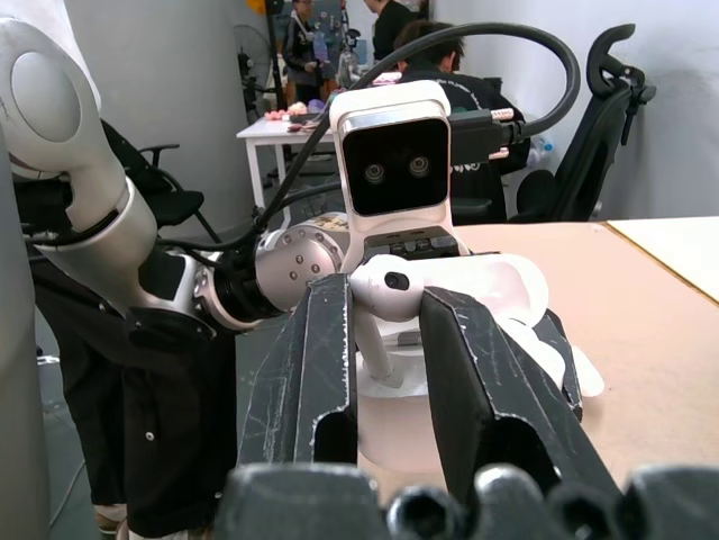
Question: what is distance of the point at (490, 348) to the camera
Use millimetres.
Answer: 69 millimetres

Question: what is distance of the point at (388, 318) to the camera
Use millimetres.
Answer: 99 millimetres

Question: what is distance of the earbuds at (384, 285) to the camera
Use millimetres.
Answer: 96 millimetres

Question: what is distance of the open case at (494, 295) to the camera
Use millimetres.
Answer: 114 millimetres

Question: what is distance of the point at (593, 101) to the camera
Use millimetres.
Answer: 1043 millimetres

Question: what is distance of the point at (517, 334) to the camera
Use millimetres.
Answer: 109 millimetres

